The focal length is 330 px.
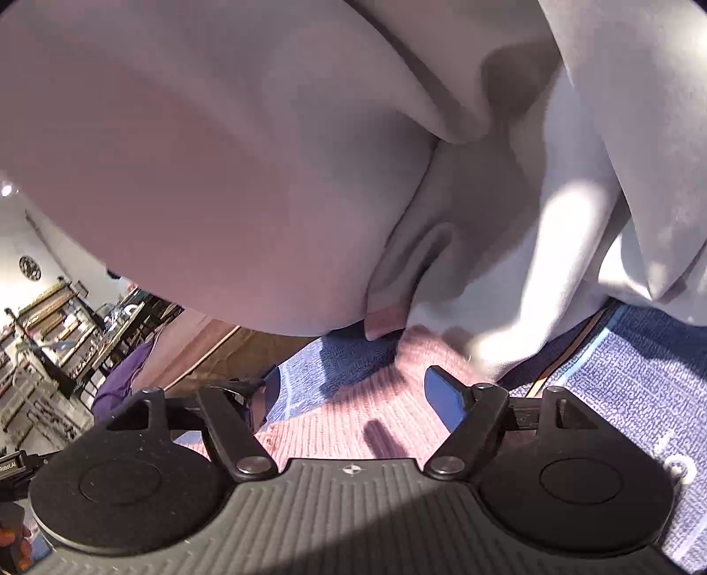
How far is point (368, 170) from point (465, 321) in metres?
0.122

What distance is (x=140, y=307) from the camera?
9.568ft

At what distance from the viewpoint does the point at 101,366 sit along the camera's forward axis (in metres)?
2.342

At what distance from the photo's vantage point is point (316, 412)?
0.283m

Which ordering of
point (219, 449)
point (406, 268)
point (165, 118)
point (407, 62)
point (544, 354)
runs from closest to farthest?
point (219, 449) → point (165, 118) → point (407, 62) → point (544, 354) → point (406, 268)

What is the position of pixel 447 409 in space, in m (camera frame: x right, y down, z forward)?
(0.032, 0.042, 0.111)

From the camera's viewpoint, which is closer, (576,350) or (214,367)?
(576,350)

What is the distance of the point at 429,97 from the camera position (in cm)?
18.4

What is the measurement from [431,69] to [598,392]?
8.81 inches

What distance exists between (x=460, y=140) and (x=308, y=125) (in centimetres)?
12.7

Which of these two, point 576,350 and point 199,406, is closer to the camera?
point 199,406

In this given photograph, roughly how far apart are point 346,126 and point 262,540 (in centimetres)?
18.9

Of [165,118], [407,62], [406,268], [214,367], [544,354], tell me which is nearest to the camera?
[165,118]

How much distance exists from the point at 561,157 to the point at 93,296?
5.015 meters

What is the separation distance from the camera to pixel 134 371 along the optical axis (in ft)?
3.036

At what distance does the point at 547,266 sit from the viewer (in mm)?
163

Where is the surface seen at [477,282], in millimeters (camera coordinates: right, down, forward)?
(84, -7, 225)

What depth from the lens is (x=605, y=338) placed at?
7.18 inches

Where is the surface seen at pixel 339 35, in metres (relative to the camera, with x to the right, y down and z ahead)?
(-0.010, -0.125, 0.125)

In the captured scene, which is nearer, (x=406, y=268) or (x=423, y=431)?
(x=423, y=431)

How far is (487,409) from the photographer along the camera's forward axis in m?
0.080

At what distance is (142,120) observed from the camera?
0.115 metres

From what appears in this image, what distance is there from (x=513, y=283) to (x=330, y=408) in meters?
0.181
